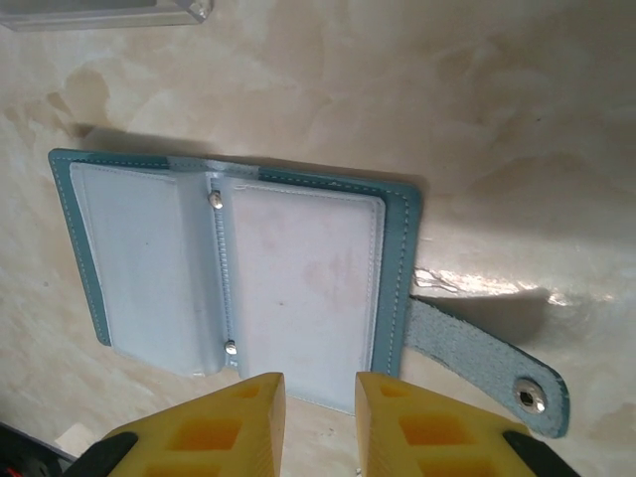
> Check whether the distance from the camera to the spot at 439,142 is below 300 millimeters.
yes
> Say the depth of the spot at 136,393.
246 millimeters
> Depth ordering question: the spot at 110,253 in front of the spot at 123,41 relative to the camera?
no
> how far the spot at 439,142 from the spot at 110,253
143 millimeters
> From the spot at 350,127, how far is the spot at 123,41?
96 millimeters
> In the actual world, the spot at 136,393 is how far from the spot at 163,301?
109 millimeters
